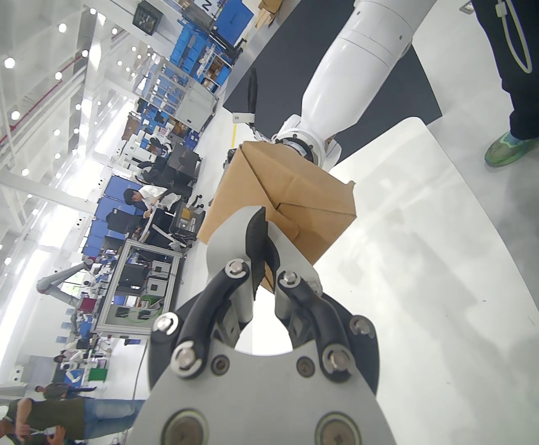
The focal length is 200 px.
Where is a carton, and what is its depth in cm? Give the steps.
Location: (290, 190)
Edges: (220, 183), (341, 234)
Apparent size = sqrt((341 - 220)^2 + (234 - 183)^2) = 131 px
Actual size ≈ 9.9 cm
Distance from the camera = focal length * actual size / apparent size = 200 * 9.9 / 131 = 15.1 cm
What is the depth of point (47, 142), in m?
4.856
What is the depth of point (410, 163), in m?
0.409
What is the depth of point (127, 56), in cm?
518.6
